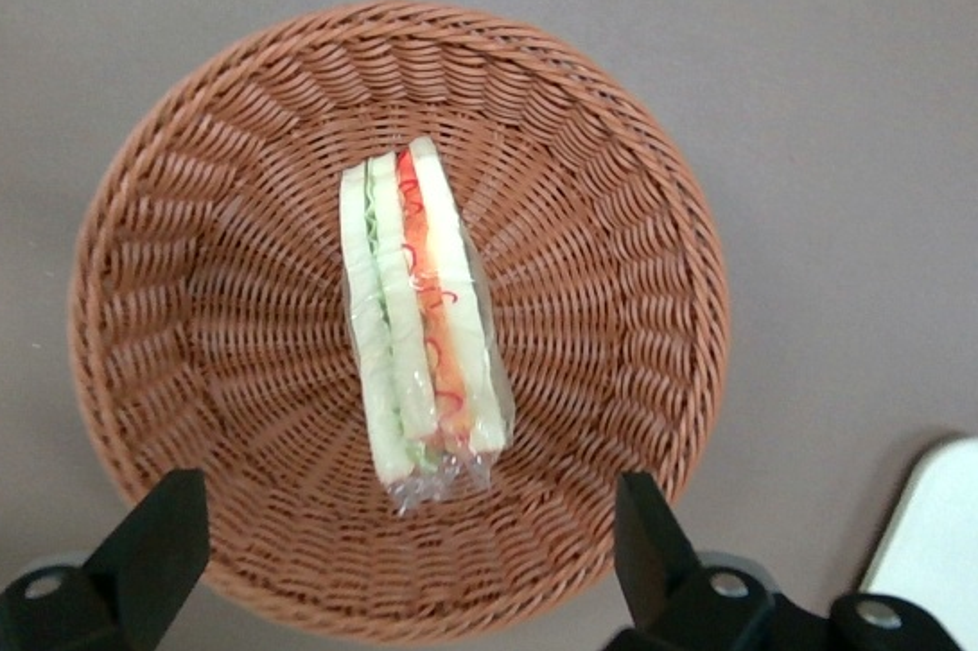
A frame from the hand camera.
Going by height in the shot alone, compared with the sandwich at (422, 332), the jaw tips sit lower.
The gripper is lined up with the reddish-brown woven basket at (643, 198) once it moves 9.2 cm to the right and 5.4 cm up.
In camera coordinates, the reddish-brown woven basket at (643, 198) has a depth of 31.5 cm.
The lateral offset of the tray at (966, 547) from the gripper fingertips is 29.5 cm to the right.
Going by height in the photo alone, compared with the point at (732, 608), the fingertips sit higher.
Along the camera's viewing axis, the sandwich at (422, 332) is 25.5 cm out.
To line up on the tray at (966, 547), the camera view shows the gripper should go down.
